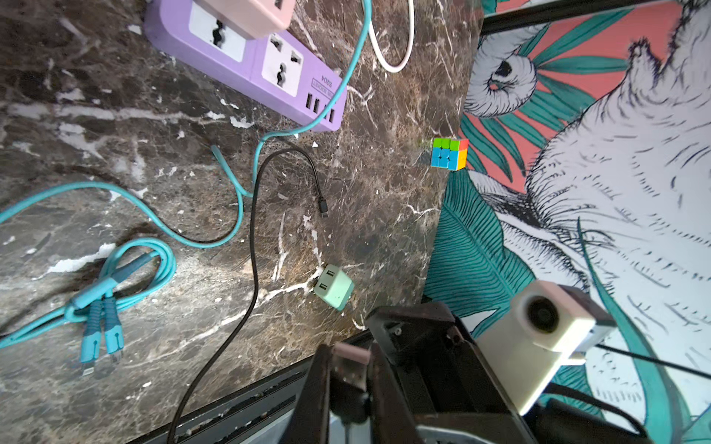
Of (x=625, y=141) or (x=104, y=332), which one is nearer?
(x=104, y=332)

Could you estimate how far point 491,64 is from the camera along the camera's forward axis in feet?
2.231

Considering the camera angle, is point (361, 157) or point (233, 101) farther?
point (361, 157)

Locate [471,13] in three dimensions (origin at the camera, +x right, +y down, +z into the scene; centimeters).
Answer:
(27.6, -42.5, 55.9)

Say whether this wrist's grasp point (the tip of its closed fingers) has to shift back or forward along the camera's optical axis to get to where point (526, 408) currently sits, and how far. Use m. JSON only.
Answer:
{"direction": "forward", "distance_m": 0.054}

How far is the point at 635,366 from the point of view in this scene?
47.4 centimetres

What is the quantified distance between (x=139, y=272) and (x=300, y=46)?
20.1 centimetres

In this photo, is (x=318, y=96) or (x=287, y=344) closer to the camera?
(x=318, y=96)

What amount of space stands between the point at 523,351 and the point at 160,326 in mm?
256

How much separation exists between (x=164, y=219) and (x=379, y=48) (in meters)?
0.304

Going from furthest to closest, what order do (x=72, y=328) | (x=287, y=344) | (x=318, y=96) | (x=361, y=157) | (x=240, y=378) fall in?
1. (x=361, y=157)
2. (x=287, y=344)
3. (x=240, y=378)
4. (x=318, y=96)
5. (x=72, y=328)

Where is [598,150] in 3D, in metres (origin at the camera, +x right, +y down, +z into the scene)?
(0.536, -0.130, 0.532)

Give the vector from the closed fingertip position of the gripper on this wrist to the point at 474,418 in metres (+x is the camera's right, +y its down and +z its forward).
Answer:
(0.062, 0.044, 0.028)

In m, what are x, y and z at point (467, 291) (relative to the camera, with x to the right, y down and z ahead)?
(0.313, 0.189, 0.660)

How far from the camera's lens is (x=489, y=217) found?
25.40 inches

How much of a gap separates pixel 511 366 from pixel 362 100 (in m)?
0.296

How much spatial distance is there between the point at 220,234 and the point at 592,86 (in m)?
0.783

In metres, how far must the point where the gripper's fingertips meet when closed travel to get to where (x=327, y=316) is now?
0.272

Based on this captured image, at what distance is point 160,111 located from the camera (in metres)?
0.167

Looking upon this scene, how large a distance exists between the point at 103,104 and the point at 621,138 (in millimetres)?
802

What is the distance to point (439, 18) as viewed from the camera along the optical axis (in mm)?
444

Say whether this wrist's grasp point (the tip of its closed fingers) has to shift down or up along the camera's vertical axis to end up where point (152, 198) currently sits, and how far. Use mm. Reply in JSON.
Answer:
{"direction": "up", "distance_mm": 62}

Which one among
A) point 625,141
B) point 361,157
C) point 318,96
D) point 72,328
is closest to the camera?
point 72,328

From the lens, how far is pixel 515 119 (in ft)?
2.073

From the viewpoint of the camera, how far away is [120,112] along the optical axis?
0.499 feet

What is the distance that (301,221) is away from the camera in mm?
282

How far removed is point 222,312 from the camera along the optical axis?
22.8 cm
